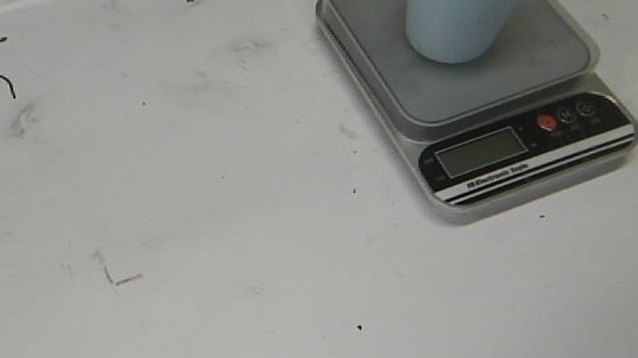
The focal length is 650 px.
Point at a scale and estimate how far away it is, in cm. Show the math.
Location: (508, 151)
Edges: (388, 128), (568, 16)
Apparent size = √((568 - 388)² + (128 - 16)²) = 212 px
True size ≈ 14.6 cm
Depth = focal length × true size / apparent size = 650 × 14.6 / 212 = 44.8 cm
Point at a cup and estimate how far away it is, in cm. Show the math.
Location: (461, 19)
Edges: (405, 24), (504, 24)
Apparent size = 504 - 405 = 99 px
True size ≈ 5.9 cm
Depth = focal length × true size / apparent size = 650 × 5.9 / 99 = 38.7 cm
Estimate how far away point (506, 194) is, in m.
0.399
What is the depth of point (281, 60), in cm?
48.0
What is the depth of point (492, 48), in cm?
42.8
